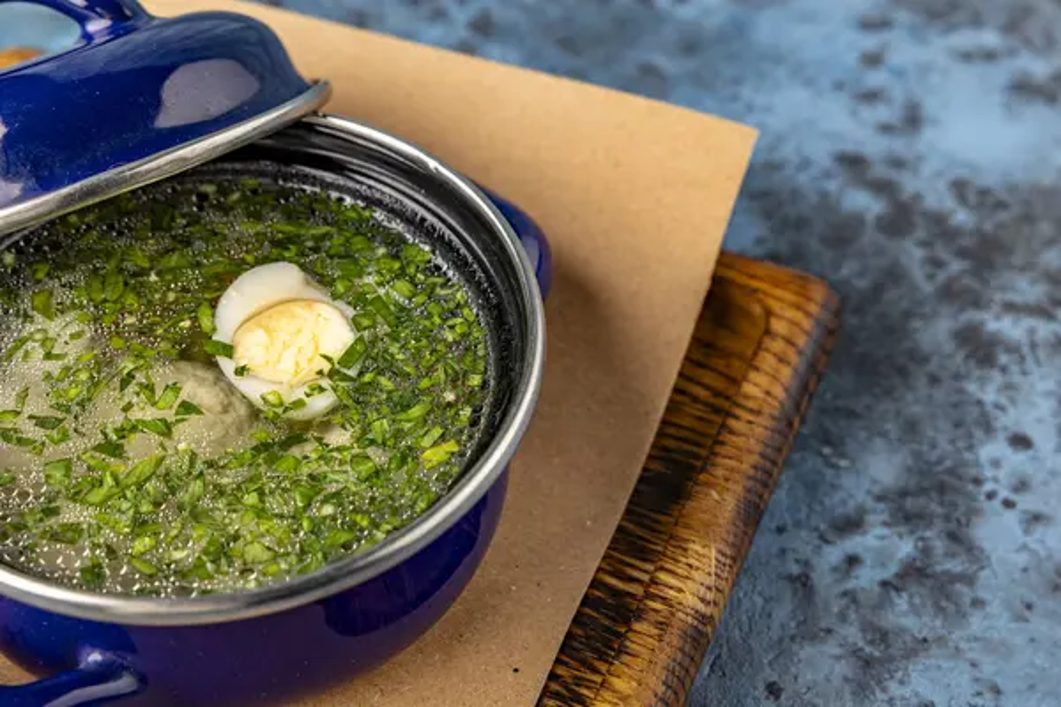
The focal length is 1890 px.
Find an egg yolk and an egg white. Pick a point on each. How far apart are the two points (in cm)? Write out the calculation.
Egg yolk: pixel (292, 342), depth ~ 38.3 cm
Egg white: pixel (253, 304), depth ~ 39.1 cm
Gap across the image ~ 1.2 cm
Depth gap = 39.1 - 38.3 = 0.8 cm
Total distance = sqrt(gap across the image**2 + depth gap**2) = sqrt(1.2**2 + 0.8**2) = 1.4 cm
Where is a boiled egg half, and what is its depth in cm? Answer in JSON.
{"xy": [282, 340], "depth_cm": 38.3}
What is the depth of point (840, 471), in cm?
46.1
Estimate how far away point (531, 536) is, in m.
0.407
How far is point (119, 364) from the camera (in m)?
0.383
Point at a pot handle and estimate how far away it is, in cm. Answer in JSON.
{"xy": [527, 239], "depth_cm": 40.3}
